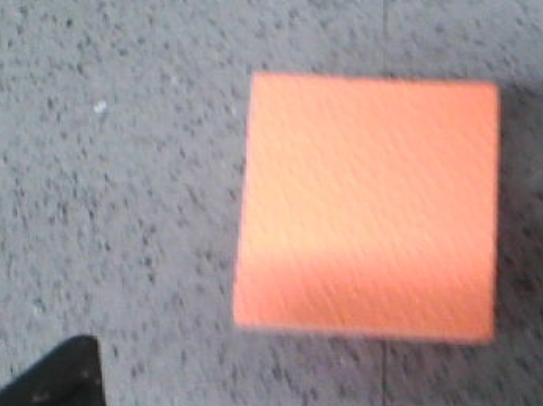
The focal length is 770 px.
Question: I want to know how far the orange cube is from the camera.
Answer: 180mm or so.

